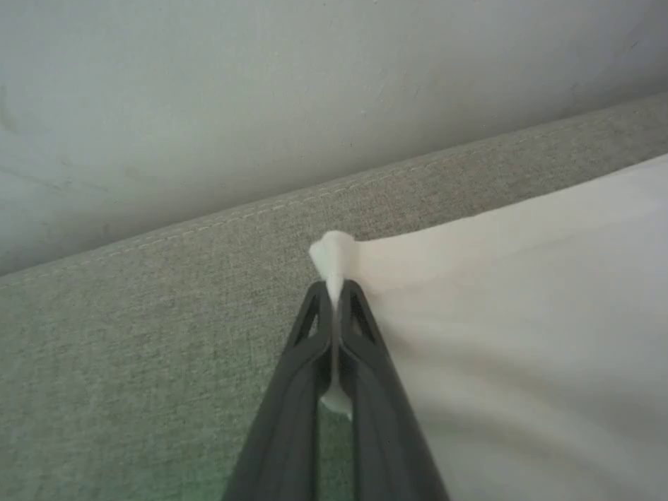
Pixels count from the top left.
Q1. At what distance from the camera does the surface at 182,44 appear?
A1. Around 15.5 cm.

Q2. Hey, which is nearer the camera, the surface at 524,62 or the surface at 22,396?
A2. The surface at 22,396 is the nearer one.

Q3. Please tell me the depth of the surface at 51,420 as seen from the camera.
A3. Its depth is about 11.4 cm.

